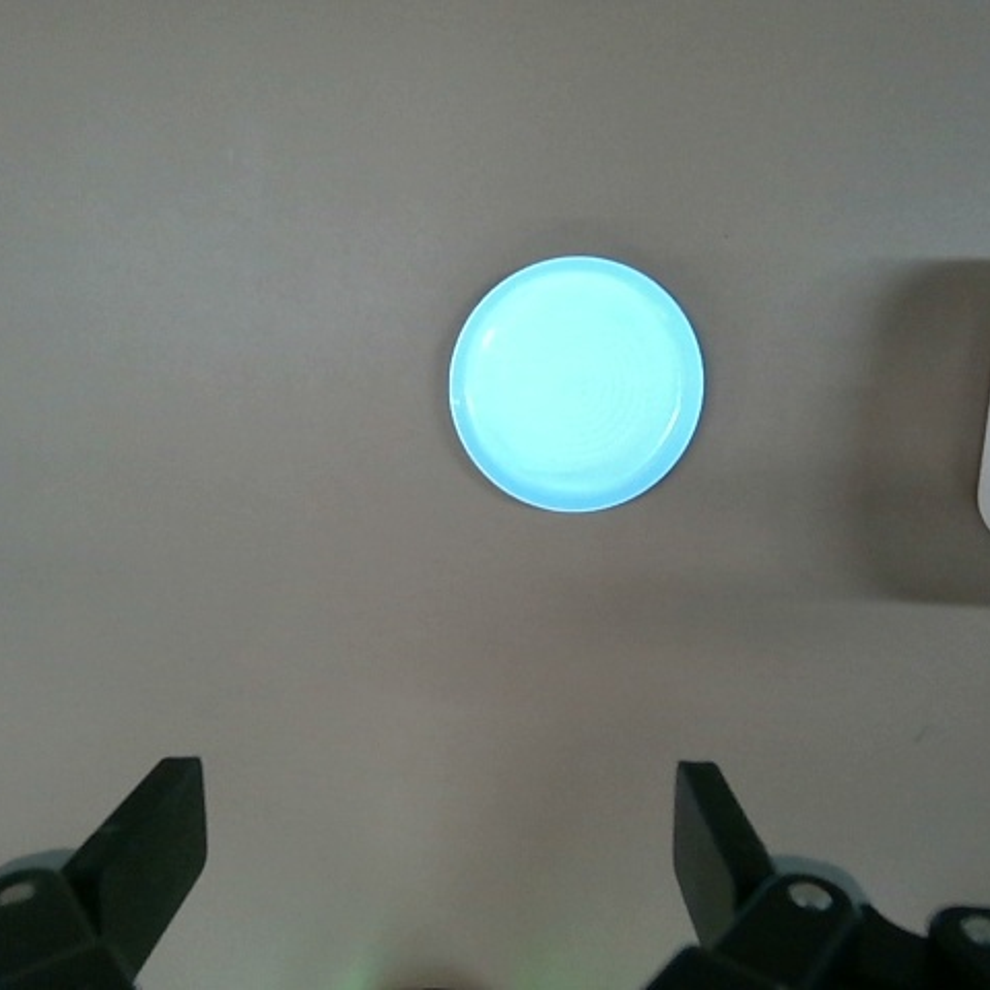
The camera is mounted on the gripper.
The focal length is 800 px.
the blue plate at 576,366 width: 18.5 centimeters
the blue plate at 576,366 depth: 59.3 centimeters
